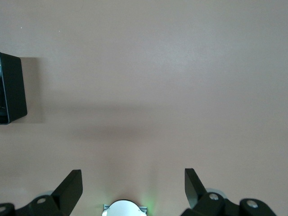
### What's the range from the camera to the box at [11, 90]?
Approx. 0.586 m.

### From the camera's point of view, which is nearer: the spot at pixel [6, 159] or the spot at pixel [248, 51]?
The spot at pixel [248, 51].

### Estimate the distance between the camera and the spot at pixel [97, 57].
Approx. 0.628 m.

